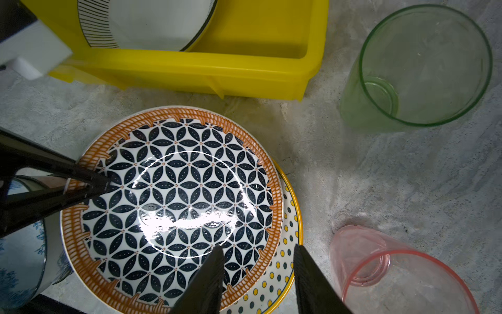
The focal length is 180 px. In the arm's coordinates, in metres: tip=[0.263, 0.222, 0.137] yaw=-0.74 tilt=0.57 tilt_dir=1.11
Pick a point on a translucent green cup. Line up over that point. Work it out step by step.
Translucent green cup: pixel (415, 52)
Going straight down, the gripper lands at: (272, 211)
Offset right in the picture ≈ 0.134 m
Offset up in the picture ≈ 0.140 m
Picture right, in the arm's axes = (cos(yaw), sin(yaw)) = (cos(-0.74), sin(-0.74)) = (0.738, -0.674)
Picture up, in the arm's axes = (-sin(yaw), cos(yaw)) = (0.674, 0.738)
Move = offset right × picture right + offset up × picture up = 0.134 × (0.738, -0.674) + 0.140 × (0.674, 0.738) = (0.193, 0.013) m
New position = tip + move = (0.263, 0.222) + (0.193, 0.013) = (0.456, 0.235) m
Distance to move = √(0.193² + 0.013²) = 0.193 m
Lined up to begin with (within 0.02 m)? 0.193 ≥ 0.02, so no
